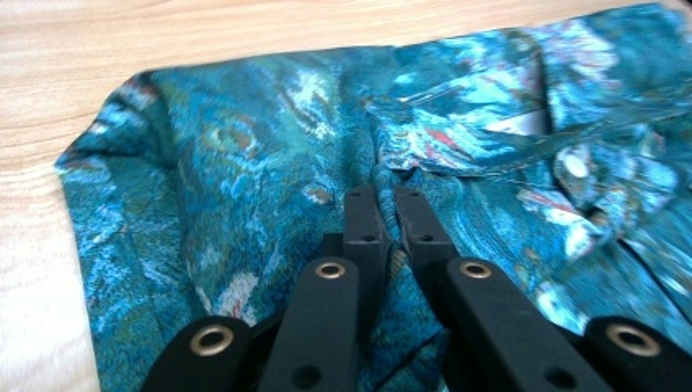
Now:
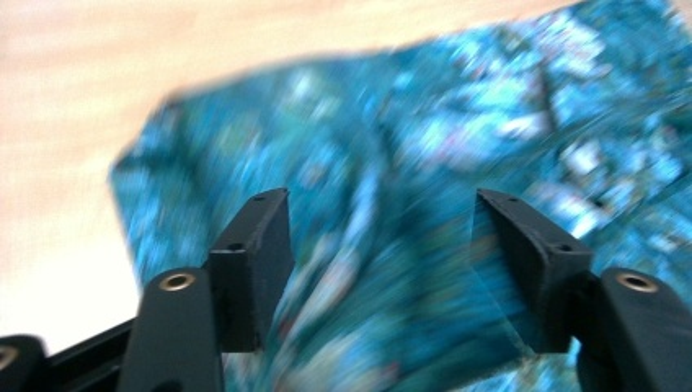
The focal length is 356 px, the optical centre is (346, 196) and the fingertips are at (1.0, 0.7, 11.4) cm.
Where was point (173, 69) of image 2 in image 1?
[145, 51]
